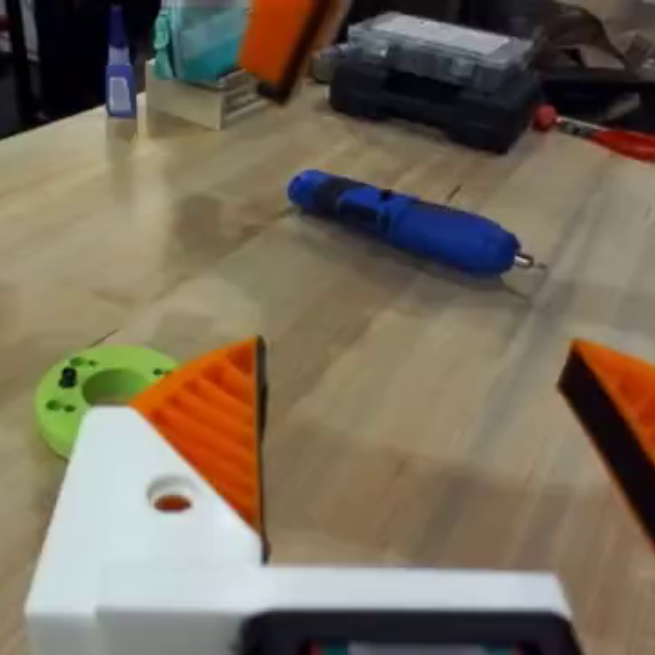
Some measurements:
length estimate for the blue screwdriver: 0.22 m.
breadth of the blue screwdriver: 0.04 m.
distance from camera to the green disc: 0.40 m.
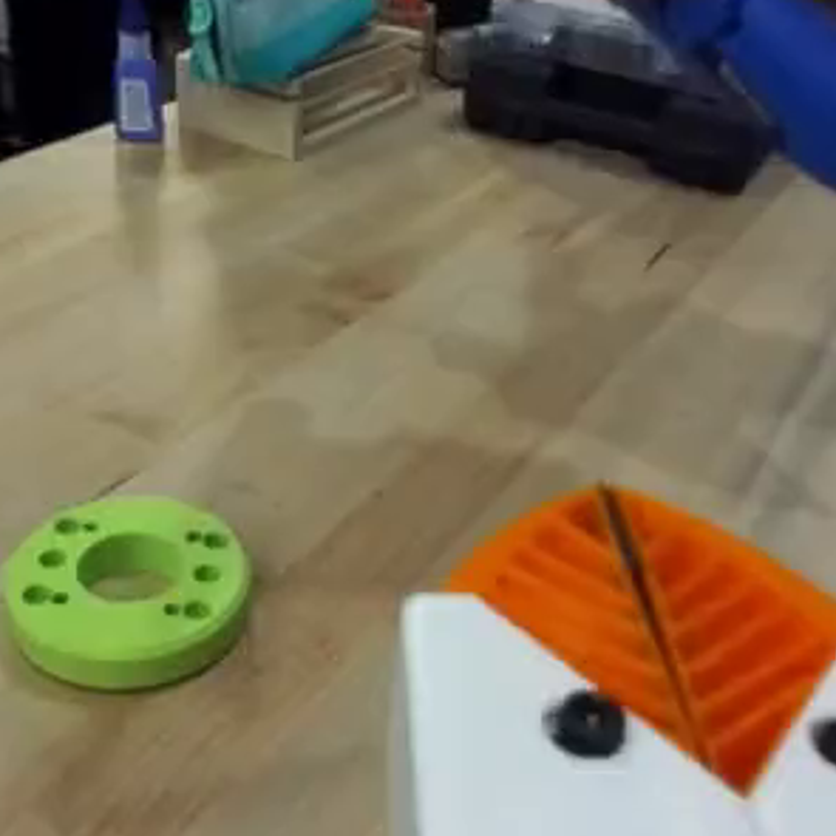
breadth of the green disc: 0.09 m.
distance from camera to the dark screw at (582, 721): 0.11 m.
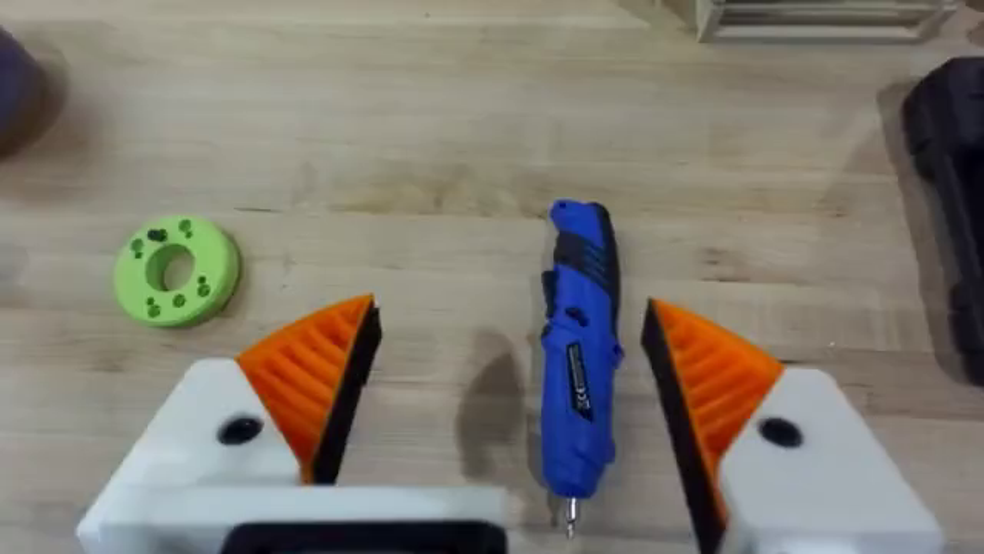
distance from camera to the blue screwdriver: 0.39 m.
